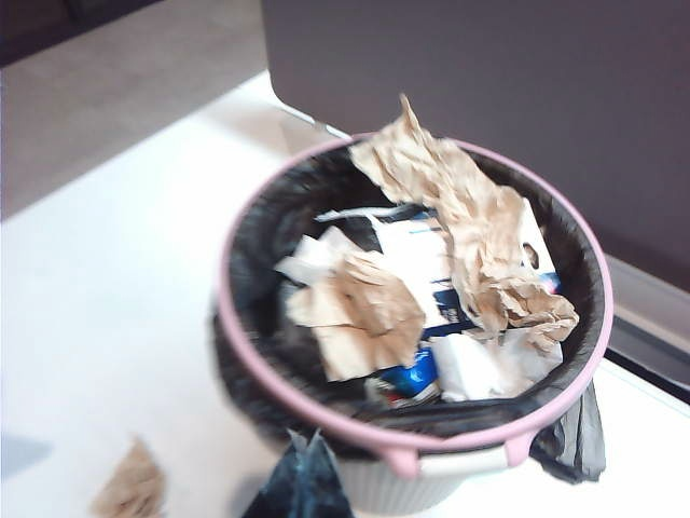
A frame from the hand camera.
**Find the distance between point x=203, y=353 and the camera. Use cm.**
56 centimetres, roughly.

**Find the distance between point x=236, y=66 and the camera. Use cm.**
243 centimetres, roughly.

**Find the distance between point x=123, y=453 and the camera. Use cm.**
49 centimetres, roughly.

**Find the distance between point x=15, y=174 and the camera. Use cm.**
186 centimetres, roughly.

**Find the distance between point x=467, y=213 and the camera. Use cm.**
34 centimetres, roughly.

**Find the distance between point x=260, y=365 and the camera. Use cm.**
27 centimetres, roughly.

